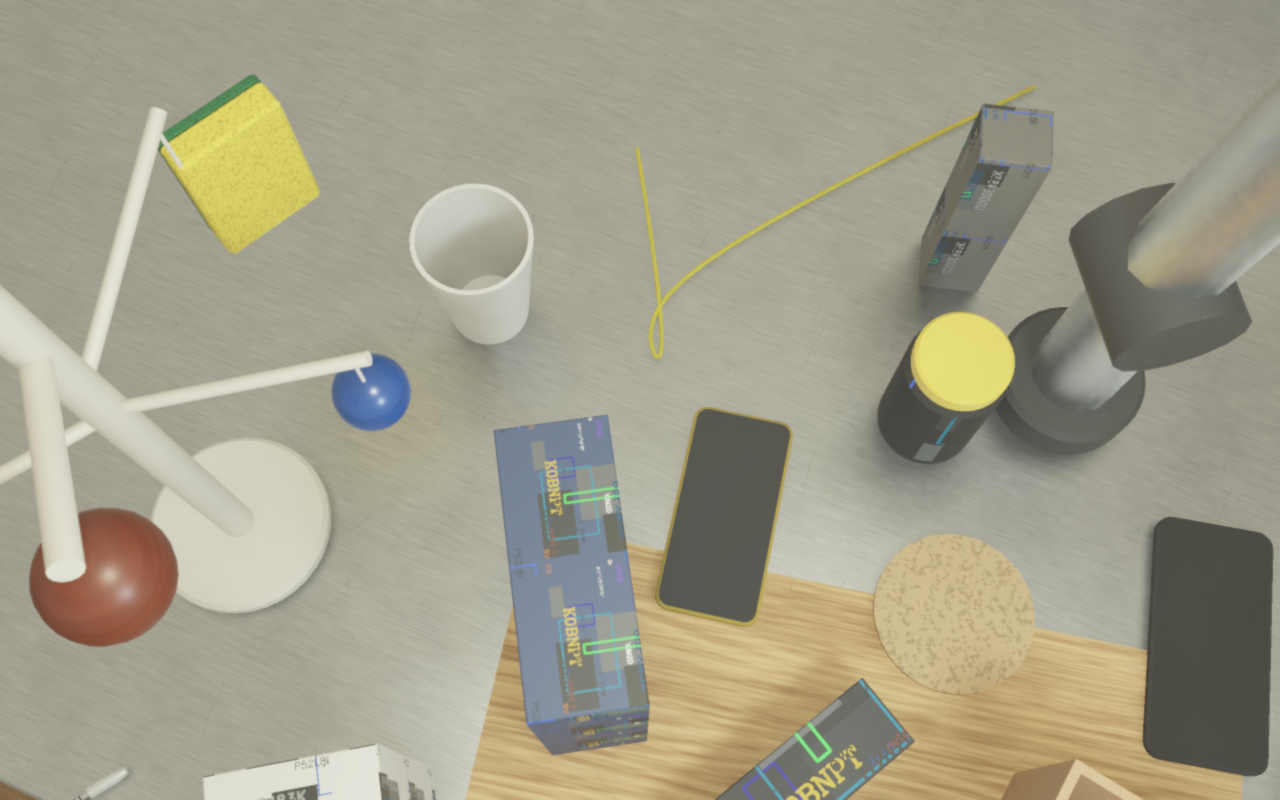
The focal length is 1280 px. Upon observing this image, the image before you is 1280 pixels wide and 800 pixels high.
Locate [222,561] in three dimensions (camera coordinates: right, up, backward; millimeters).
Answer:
(-272, -105, -835)

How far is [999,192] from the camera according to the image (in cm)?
78.3

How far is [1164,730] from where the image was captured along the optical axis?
31.66 inches

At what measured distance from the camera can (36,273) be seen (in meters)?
0.919

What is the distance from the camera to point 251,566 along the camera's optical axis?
0.834 metres

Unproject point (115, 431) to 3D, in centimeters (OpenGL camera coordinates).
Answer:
(-26.0, -1.6, -63.5)

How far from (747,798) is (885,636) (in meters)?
0.143

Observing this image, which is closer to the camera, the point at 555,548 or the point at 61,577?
the point at 61,577

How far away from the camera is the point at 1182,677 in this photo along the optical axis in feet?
2.674

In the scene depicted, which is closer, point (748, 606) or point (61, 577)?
point (61, 577)

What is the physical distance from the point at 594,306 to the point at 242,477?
0.875 ft

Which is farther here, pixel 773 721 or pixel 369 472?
pixel 369 472

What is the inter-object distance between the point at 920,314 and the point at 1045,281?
95mm

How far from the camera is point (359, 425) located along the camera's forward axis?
640 mm

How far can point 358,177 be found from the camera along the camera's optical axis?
0.946 meters

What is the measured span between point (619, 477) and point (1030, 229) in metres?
0.352

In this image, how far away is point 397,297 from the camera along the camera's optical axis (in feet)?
2.997
